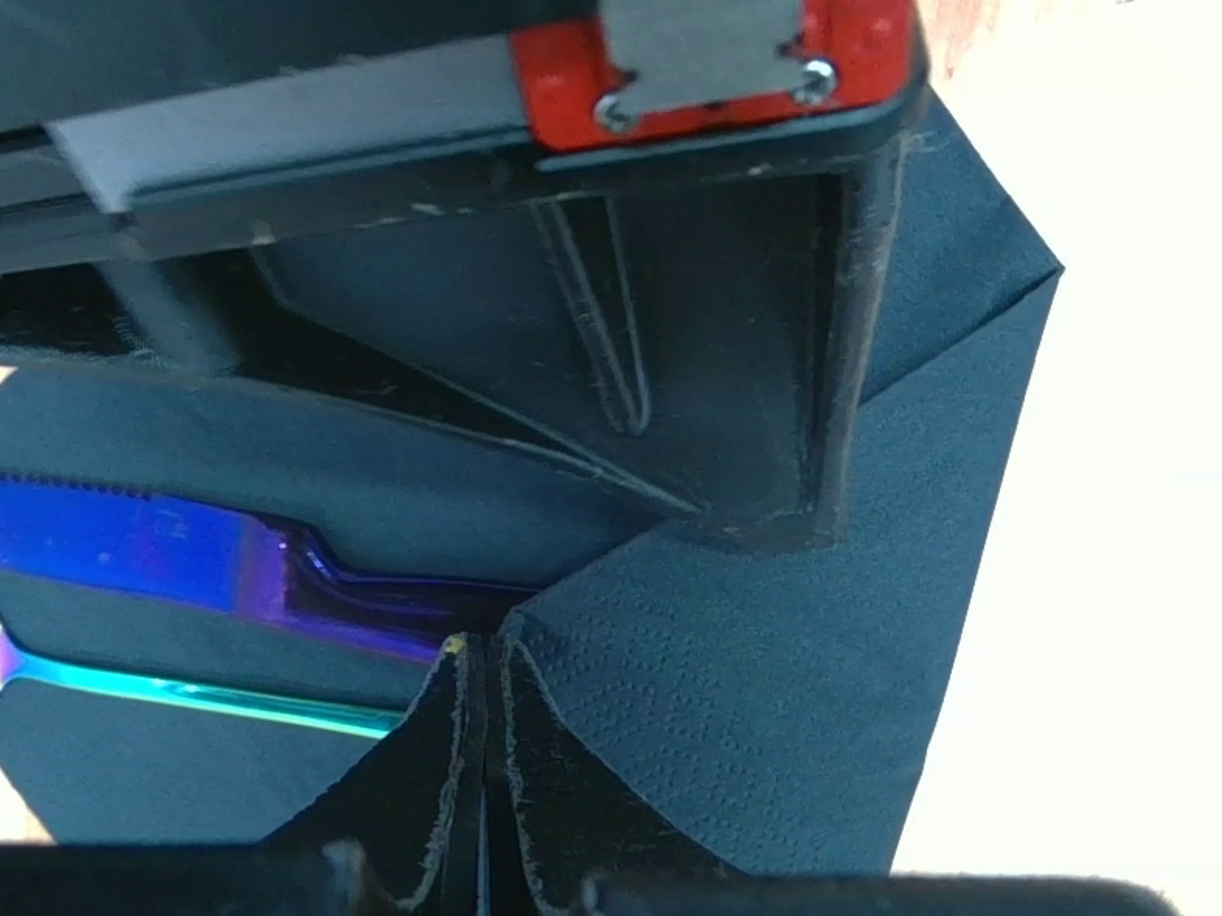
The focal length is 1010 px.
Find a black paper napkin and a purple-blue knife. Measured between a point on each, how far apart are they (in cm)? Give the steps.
Black paper napkin: pixel (744, 668), depth ≈ 16.0 cm
Purple-blue knife: pixel (163, 547), depth ≈ 18.0 cm
Offset in the image plane ≈ 10.1 cm
Depth offset = 18.0 - 16.0 = 2.0 cm
Straight-line distance = √(offset in the image plane² + depth offset²) = √(10.1² + 2.0²) = 10.3 cm
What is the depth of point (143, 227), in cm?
6.4
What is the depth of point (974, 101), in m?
0.141
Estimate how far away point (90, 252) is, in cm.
7.8
